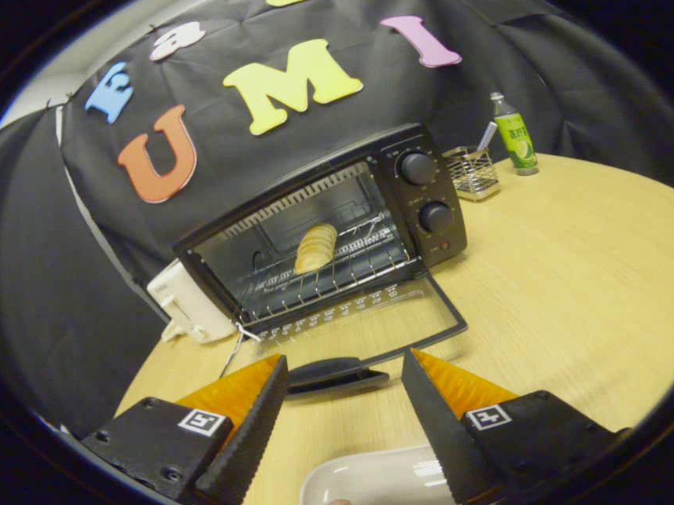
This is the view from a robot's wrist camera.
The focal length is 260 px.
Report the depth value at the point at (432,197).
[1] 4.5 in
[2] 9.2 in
[2] 9.2 in
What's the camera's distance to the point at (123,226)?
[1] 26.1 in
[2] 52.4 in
[1] 26.1 in
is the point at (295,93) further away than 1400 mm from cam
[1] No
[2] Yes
[1] No
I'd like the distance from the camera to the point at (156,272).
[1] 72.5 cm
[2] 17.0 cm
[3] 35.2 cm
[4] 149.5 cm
[1] 72.5 cm
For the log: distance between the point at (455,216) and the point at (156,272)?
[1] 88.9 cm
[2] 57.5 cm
[1] 88.9 cm
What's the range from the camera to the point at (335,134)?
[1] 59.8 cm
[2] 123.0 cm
[1] 59.8 cm
